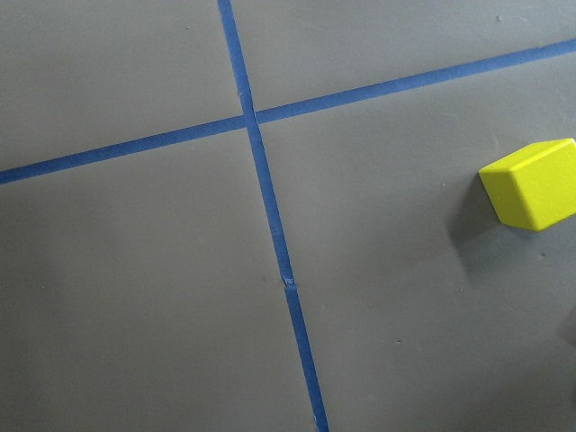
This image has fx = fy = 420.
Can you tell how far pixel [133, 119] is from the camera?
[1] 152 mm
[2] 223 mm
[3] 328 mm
3
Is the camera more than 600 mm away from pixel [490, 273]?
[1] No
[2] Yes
1
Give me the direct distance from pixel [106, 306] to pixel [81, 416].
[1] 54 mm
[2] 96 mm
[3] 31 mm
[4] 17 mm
2
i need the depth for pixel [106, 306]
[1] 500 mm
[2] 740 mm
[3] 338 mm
3
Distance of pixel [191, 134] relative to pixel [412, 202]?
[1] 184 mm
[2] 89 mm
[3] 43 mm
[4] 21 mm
1
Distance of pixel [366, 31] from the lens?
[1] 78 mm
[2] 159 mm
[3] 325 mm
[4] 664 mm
3
